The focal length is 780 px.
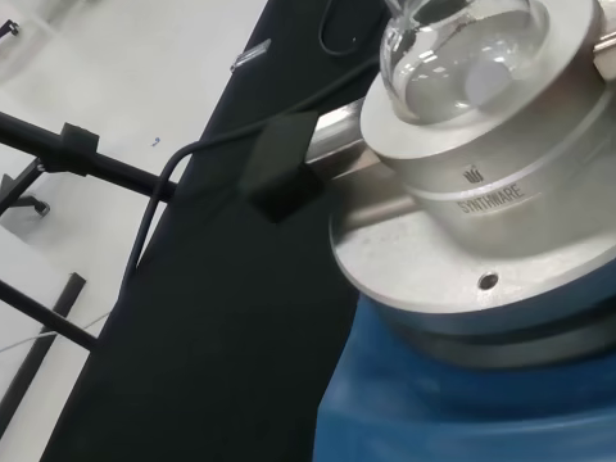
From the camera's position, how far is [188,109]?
2777 mm

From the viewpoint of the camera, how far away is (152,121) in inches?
115.81

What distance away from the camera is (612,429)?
0.215 m

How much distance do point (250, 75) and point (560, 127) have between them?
19.43 inches

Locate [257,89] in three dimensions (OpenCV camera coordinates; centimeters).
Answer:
(-4.2, -11.8, 64.5)

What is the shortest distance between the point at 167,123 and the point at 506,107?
269.1cm

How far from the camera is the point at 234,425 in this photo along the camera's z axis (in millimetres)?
391

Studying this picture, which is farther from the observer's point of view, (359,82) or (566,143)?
(359,82)

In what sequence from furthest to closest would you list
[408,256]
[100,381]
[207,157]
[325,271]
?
[207,157] > [100,381] > [325,271] > [408,256]

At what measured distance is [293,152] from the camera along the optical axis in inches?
11.10

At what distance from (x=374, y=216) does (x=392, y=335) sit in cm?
4.3

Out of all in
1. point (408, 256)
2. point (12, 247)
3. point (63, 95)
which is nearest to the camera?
point (408, 256)

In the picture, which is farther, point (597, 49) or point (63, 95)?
point (63, 95)

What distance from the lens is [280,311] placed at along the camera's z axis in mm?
427

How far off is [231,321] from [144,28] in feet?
11.889

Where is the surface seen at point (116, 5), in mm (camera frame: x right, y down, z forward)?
(-1128, -1328, 4552)

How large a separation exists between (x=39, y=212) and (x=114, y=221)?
72.2 cm

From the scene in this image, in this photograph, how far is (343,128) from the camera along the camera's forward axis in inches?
10.68

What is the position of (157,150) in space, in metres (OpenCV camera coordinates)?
(-0.527, -0.281, 2.712)

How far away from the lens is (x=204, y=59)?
2.996m

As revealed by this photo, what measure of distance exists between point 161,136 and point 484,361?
8.653ft

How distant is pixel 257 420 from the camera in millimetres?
383

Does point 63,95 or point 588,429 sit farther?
point 63,95
